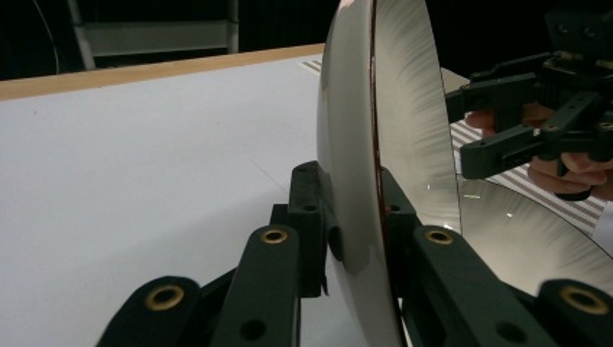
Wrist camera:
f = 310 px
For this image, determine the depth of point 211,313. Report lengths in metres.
I'd estimate 0.065 metres.
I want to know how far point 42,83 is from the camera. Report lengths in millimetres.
Point 42,83 sits about 376 millimetres away.
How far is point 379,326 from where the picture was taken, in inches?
3.0 inches, roughly.
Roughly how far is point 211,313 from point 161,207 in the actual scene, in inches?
Roughly 8.1 inches in a straight line.
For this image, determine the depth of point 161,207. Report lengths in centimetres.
Roughly 24.7 centimetres from the viewpoint.
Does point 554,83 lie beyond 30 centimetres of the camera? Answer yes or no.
No.
